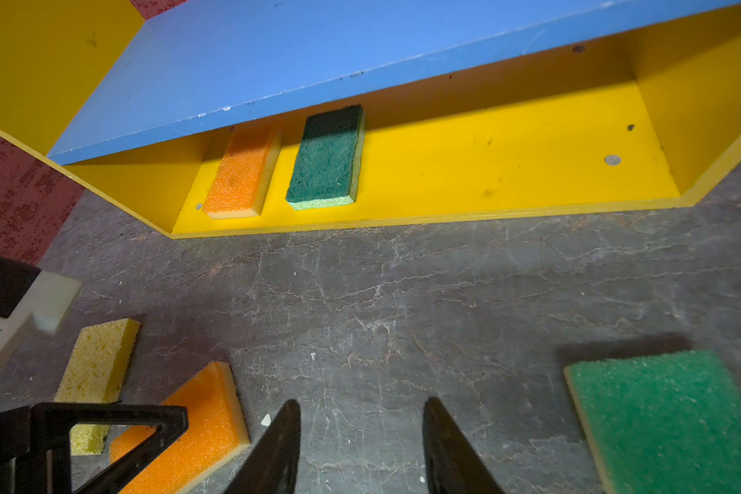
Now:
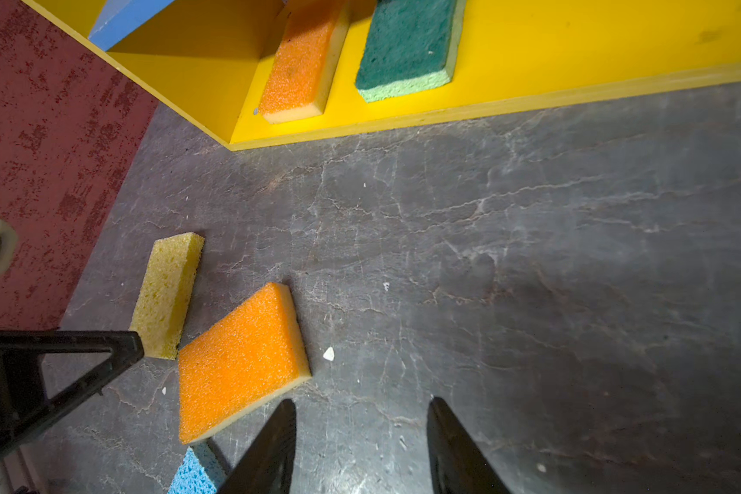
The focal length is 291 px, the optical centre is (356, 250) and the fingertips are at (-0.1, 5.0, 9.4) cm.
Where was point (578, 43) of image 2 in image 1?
[428, 186]
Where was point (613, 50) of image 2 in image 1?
[445, 194]
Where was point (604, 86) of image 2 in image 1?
[443, 215]
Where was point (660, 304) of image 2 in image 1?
[479, 352]
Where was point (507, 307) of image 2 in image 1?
[397, 364]
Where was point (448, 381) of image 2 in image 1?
[360, 427]
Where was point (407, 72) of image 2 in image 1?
[323, 194]
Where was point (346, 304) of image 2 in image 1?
[281, 374]
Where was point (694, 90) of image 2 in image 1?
[487, 221]
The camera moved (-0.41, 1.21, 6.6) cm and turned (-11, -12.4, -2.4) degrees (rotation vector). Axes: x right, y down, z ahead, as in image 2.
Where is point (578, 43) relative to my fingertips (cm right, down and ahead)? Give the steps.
Match in image 1: (428, 186)
Lens distortion: small
Without the rotation = (428, 186) rotated by (11, 12.4, 2.4) degrees = (512, 120)
Disparity in y = 120 - 43 = 77 px
Pixels from centre = 120 - 250 = -130 px
Depth = (focal length * move down - pixels from centre * move ahead) / disparity = (291 * 1.21 - (-130) * 6.6) / 77 = (352.11 - (-858)) / 77 = 1210.11 / 77 = 15.7 cm
Right of the camera ≈ 12.1 cm
Down from the camera ≈ -10.5 cm
Offset = (right, down, depth) - fingertips = (12.1, -10.5, 15.7) - (-0.1, 5.0, 9.4) = (12.2, -15.5, 6.3) cm
Between the fingers? no
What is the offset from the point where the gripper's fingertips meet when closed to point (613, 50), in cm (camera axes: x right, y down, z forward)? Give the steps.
Match in image 1: (445, 194)
Lens distortion: small
Without the rotation = (445, 194) rotated by (11, 12.4, 2.4) degrees = (532, 130)
Disparity in x = 532 - 613 = -81 px
Pixels from centre = 532 - 356 = 176 px
Depth = (focal length * move right - pixels from centre * move ahead) / disparity = (291 * (-0.41) - 176 * 6.6) / (-81) = (-119.31 - 1161.6) / (-81) = -1280.91 / (-81) = 15.8 cm
Right of the camera ≈ 14.1 cm
Down from the camera ≈ -10.2 cm
Offset = (right, down, depth) - fingertips = (14.1, -10.2, 15.8) - (-0.1, 5.0, 9.4) = (14.2, -15.2, 6.4) cm
Between the fingers? no
